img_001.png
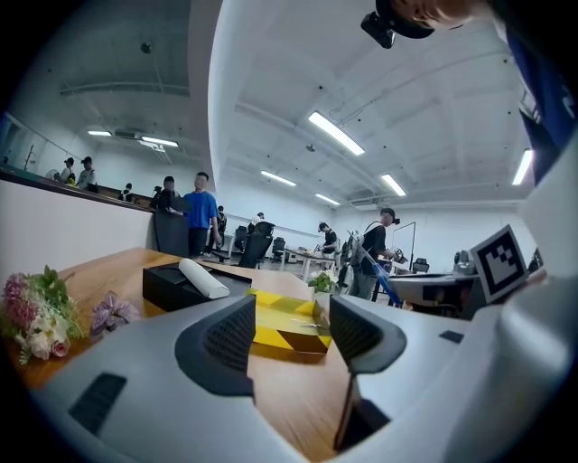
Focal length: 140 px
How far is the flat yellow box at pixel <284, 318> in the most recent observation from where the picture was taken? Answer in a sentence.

Seen from the camera, the flat yellow box at pixel <284, 318> in the most recent observation lies at a depth of 1.2 feet.

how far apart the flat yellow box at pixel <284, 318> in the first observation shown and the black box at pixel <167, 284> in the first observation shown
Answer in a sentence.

The flat yellow box at pixel <284, 318> in the first observation shown and the black box at pixel <167, 284> in the first observation shown are 1.1 feet apart.

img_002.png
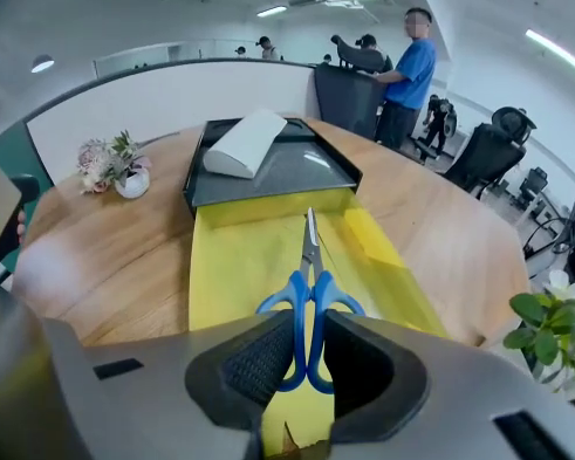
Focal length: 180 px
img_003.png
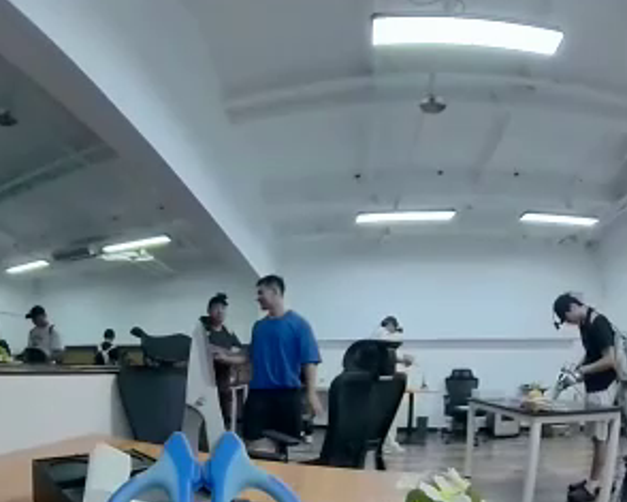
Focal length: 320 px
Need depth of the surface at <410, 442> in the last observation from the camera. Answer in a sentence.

The z-distance from the camera to the surface at <410, 442> in the last observation is 12.8 feet.

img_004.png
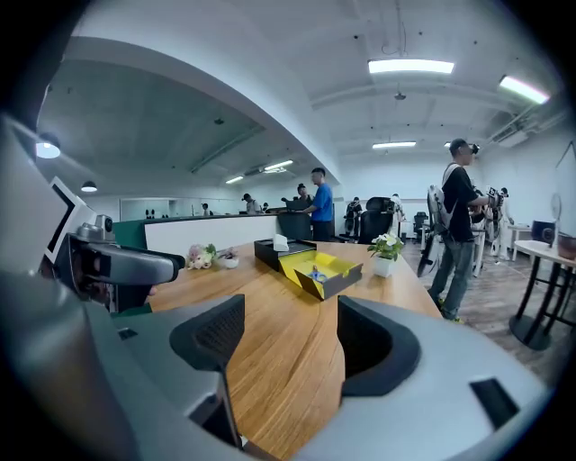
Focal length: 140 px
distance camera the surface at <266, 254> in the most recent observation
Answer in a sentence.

By my estimate, the surface at <266, 254> in the most recent observation is 1.9 feet from the camera.

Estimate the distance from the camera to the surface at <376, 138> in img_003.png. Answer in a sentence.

The surface at <376, 138> in img_003.png is at a depth of 12.6 feet.

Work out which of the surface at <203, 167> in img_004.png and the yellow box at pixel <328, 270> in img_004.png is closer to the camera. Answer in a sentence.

The surface at <203, 167> in img_004.png and the yellow box at pixel <328, 270> in img_004.png differ in depth, and the closer of them is the yellow box at pixel <328, 270> in img_004.png.

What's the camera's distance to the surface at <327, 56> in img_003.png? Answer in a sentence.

The surface at <327, 56> in img_003.png has a depth from the camera of 9.4 feet.

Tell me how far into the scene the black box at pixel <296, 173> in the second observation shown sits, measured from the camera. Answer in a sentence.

Measured from the camera, the black box at pixel <296, 173> in the second observation shown is 0.7 feet away.

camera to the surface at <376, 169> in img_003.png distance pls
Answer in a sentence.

The estimated depth of the surface at <376, 169> in img_003.png from the camera is 14.4 feet.

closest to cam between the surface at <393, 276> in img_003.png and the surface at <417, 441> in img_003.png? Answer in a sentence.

The nearer to the camera, of the surface at <393, 276> in img_003.png and the surface at <417, 441> in img_003.png, is the surface at <417, 441> in img_003.png.

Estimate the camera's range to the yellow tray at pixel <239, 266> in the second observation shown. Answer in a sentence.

Measured from the camera, the yellow tray at pixel <239, 266> in the second observation shown is 0.6 feet away.

